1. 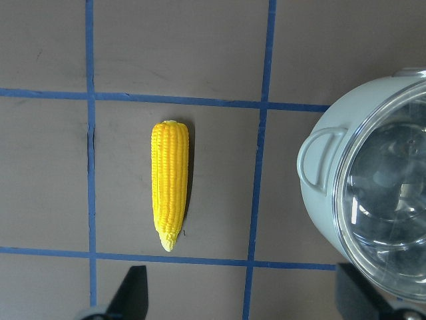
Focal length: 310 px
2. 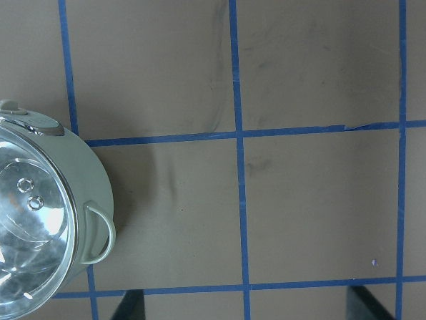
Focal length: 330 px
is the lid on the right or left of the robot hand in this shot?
left
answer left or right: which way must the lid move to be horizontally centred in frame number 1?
left
